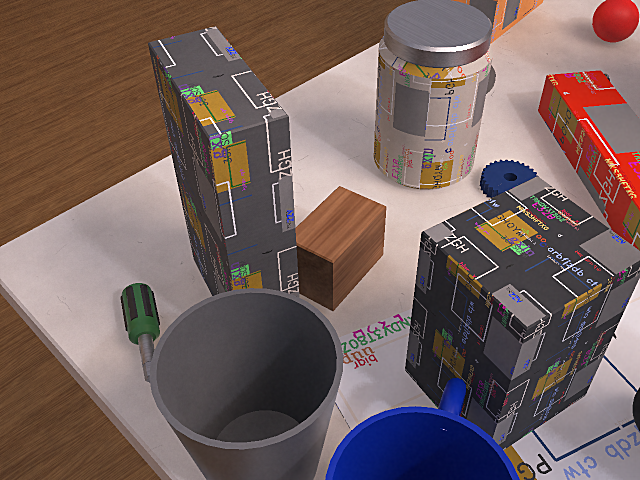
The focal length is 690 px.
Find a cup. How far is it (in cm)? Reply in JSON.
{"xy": [249, 384], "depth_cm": 37.8}
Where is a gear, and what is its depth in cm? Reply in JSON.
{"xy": [504, 176], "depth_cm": 53.0}
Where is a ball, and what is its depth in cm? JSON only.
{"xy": [615, 20], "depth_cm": 65.8}
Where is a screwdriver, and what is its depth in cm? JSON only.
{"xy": [141, 321], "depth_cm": 42.0}
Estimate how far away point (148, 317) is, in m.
0.423
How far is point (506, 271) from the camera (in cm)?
31.1
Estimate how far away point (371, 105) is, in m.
0.616
